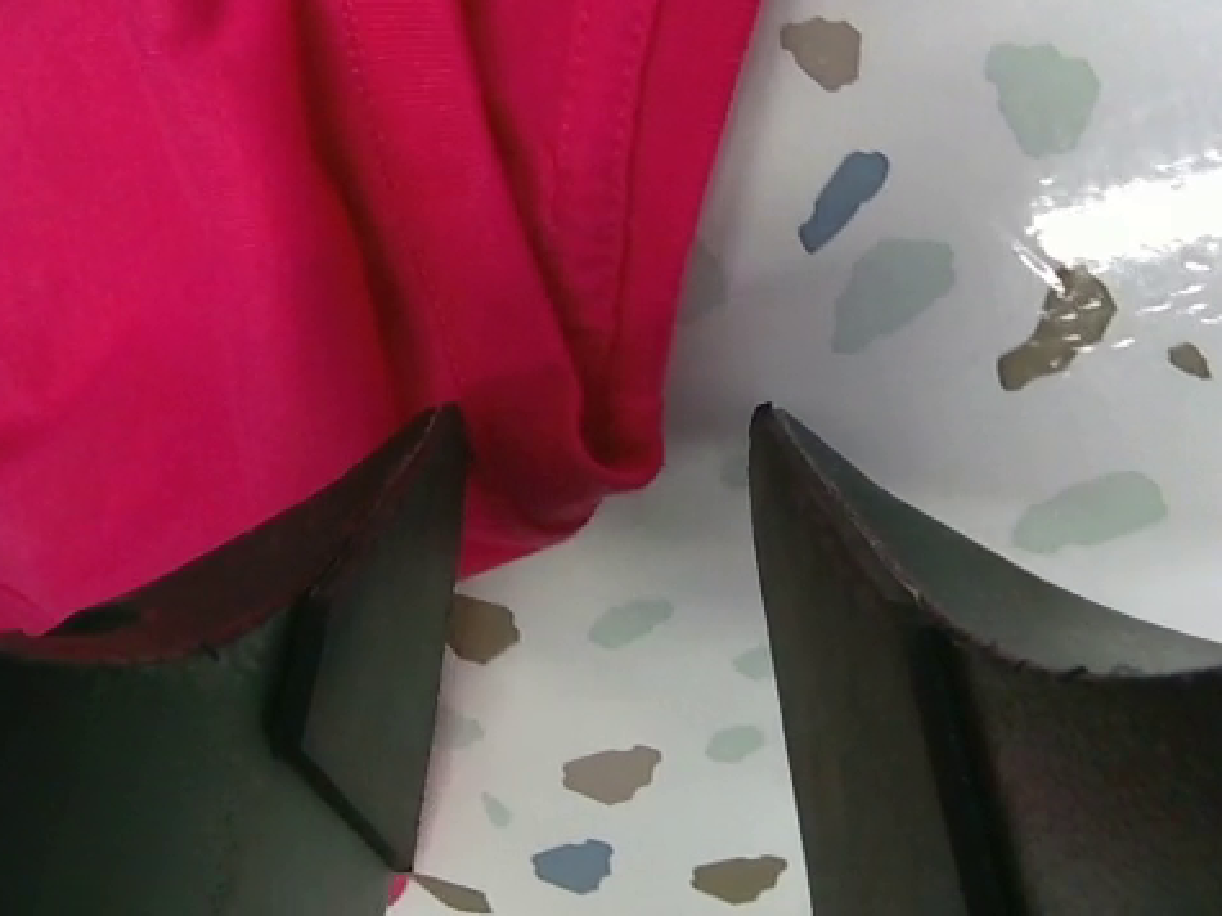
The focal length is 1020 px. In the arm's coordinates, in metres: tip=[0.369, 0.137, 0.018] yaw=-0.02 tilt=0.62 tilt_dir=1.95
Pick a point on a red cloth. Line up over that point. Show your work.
Red cloth: pixel (261, 47)
Where the gripper would land: (605, 436)
Error right in the image: about -0.043 m
Error up in the image: about 0.056 m
Image right, in the arm's axes = (cos(yaw), sin(yaw)) = (cos(-0.02), sin(-0.02)) = (1.000, -0.020)
Image up, in the arm's axes = (-sin(yaw), cos(yaw)) = (0.020, 1.000)
Move = error right * image right + error up * image up = -0.043 * (1.000, -0.020) + 0.056 * (0.020, 1.000) = (-0.042, 0.057) m
Target = tip + move = (0.369, 0.137) + (-0.042, 0.057) = (0.327, 0.194) m
Length of the move = sqrt((-0.042)^2 + 0.057^2) = 0.071 m
Lined up already (within 0.02 m)? 0.071 >= 0.02, so no
